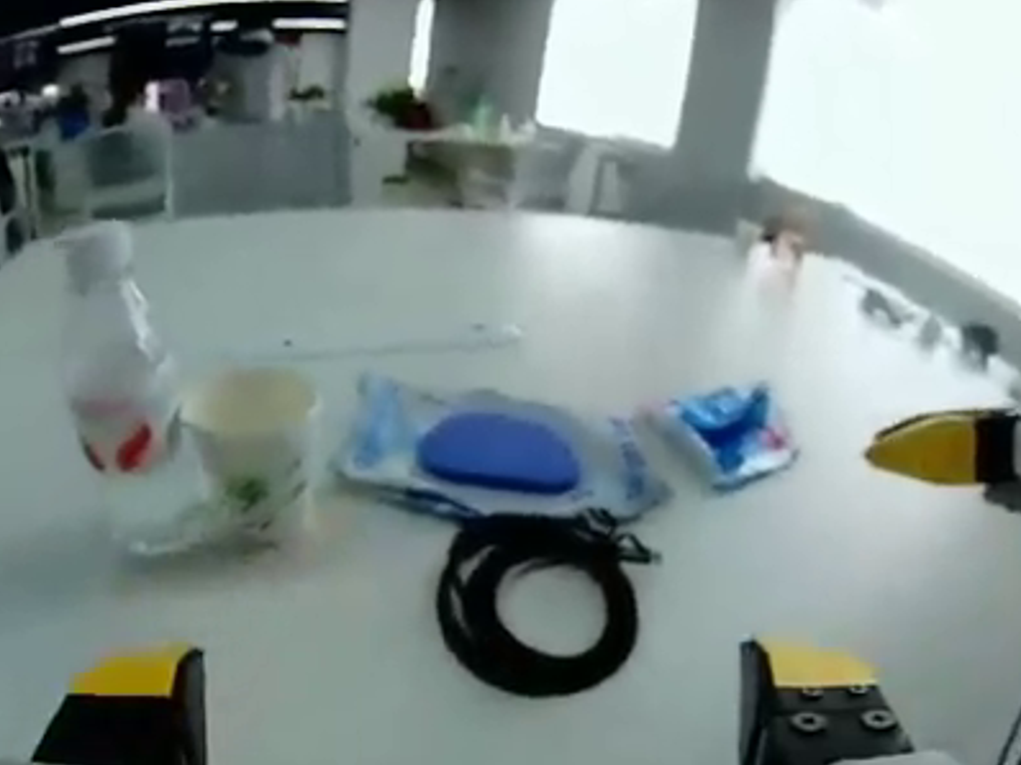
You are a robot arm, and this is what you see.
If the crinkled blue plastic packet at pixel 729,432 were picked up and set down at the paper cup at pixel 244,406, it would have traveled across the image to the left.
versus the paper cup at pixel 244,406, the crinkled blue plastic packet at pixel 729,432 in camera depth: farther
